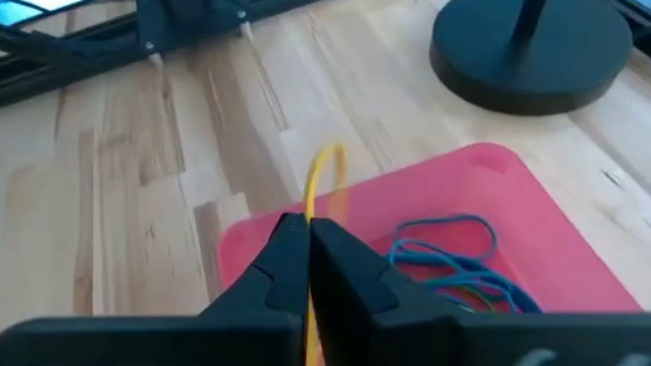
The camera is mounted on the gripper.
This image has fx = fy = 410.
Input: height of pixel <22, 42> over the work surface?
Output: 5.7 cm
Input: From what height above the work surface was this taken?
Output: 27.8 cm
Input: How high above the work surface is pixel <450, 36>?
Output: 2.1 cm
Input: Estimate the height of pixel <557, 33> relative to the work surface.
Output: 2.2 cm
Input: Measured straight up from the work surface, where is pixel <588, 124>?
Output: 0.0 cm
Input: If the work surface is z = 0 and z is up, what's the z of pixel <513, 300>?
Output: 1.5 cm
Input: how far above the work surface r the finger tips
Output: 17.9 cm
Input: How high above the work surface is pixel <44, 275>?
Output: 0.0 cm
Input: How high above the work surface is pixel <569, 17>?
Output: 2.3 cm
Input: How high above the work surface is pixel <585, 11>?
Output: 2.3 cm
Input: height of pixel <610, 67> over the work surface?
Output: 2.1 cm
